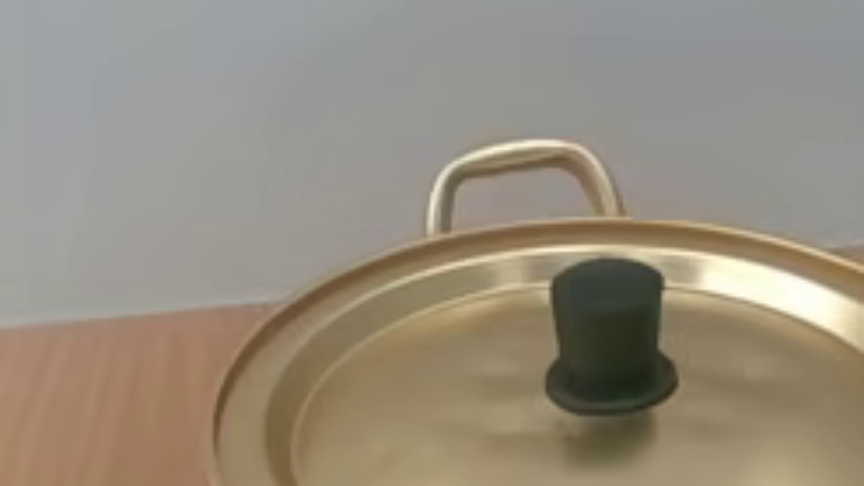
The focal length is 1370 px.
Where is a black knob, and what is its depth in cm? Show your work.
Pixel: (606, 372)
Edges: (612, 260), (612, 414)
Span in the image = 414 - 260 = 154 px
Real span ~ 3.2 cm
Depth = focal length * real span / span in the image = 1370 * 3.2 / 154 = 28.5 cm
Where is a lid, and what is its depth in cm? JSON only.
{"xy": [554, 442], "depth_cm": 27.2}
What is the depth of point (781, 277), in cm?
33.4
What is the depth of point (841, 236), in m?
0.51
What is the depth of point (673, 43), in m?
0.46
